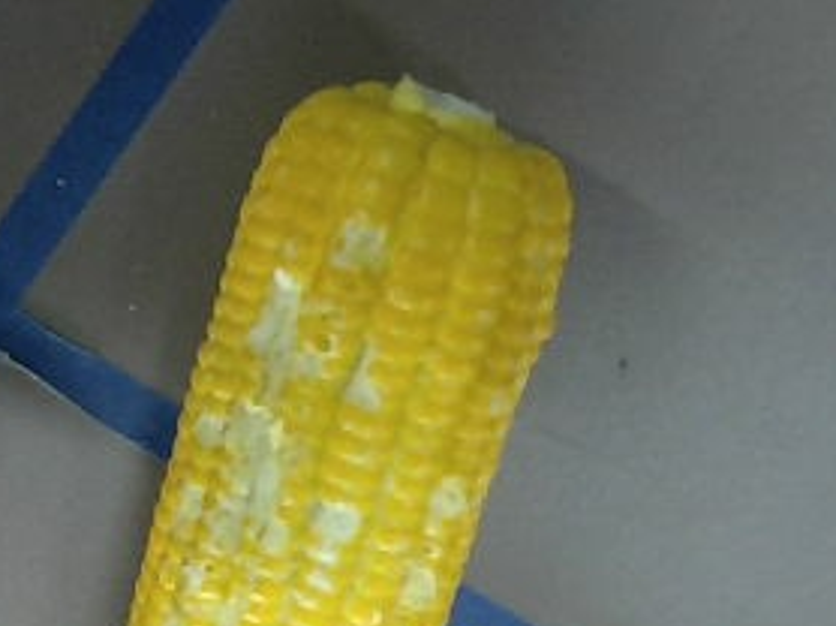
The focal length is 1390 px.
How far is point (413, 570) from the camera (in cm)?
20.7
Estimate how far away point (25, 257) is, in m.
0.235
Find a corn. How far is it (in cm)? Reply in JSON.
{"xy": [386, 308], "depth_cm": 19.5}
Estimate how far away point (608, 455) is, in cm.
25.7
